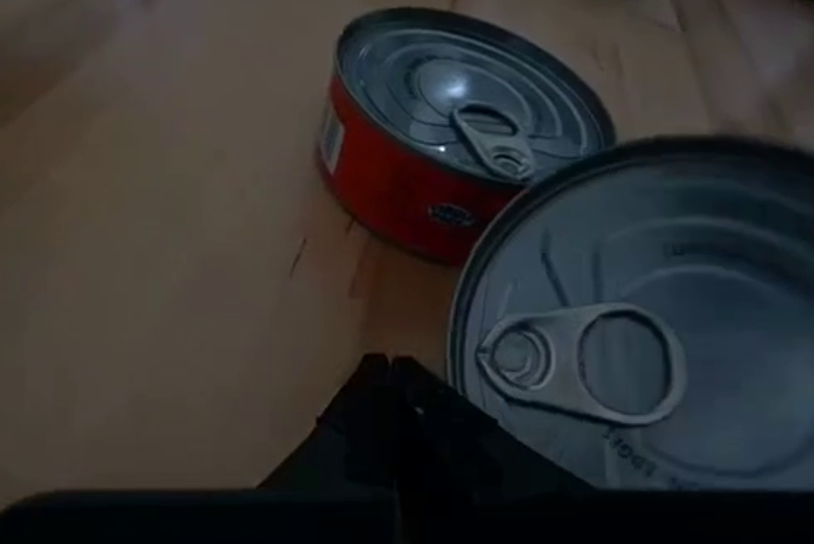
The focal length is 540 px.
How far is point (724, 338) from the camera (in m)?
0.10
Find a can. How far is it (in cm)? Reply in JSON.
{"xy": [464, 114], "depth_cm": 14.2}
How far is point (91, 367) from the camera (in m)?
0.11
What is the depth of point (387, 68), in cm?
14.6
